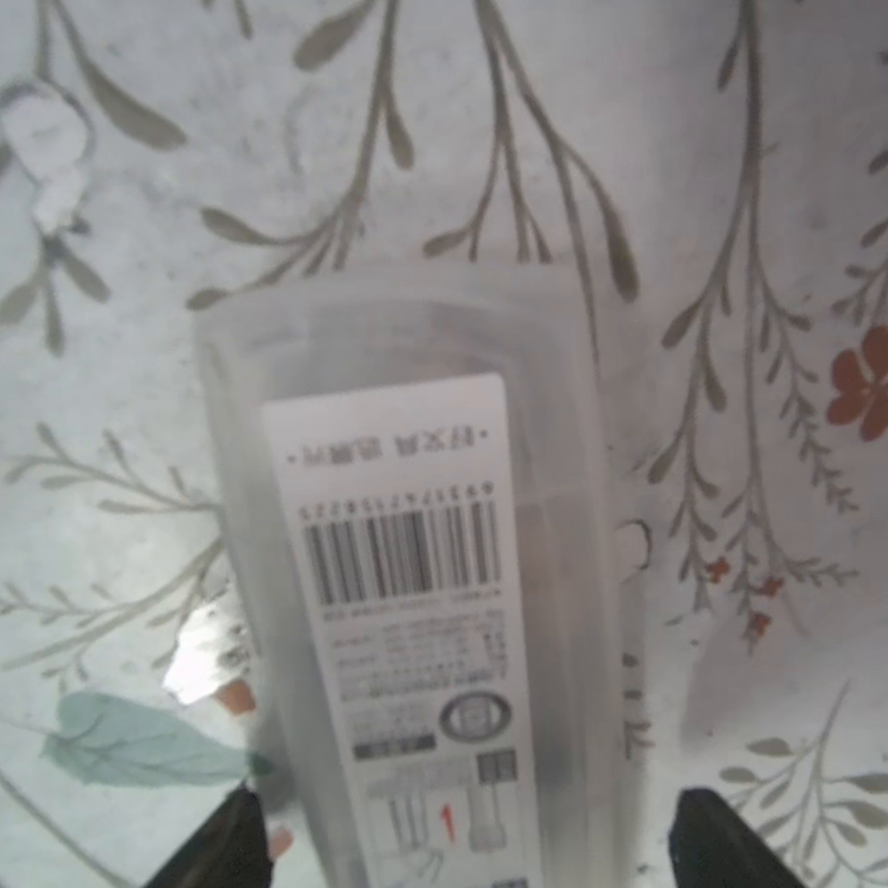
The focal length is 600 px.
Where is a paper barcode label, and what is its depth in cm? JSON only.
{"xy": [394, 458], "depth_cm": 7.9}
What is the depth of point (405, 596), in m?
0.086
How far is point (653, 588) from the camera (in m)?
0.092
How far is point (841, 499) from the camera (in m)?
0.091
